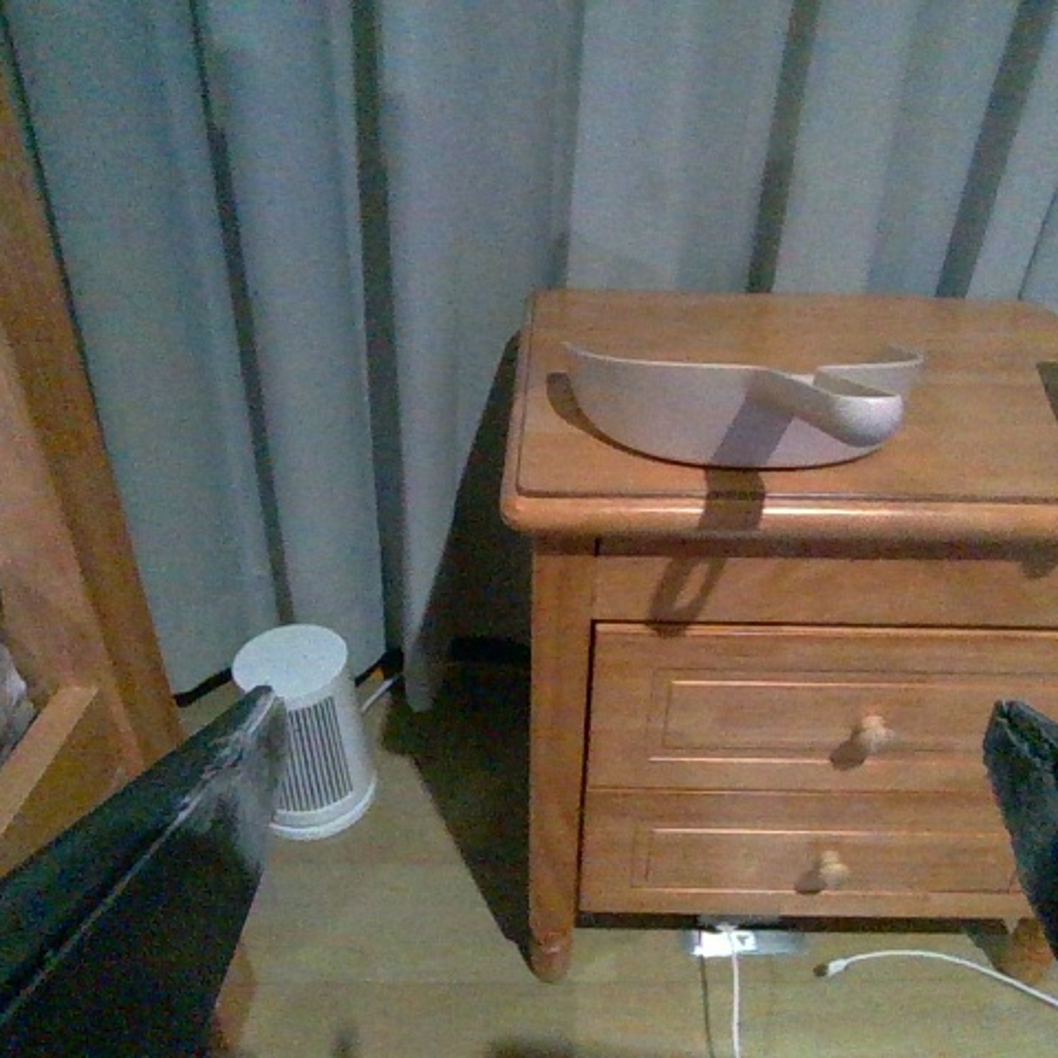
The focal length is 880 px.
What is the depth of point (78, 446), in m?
0.429
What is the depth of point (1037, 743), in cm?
9.3
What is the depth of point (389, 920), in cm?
80.1
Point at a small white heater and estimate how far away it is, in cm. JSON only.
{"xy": [296, 660], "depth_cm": 81.9}
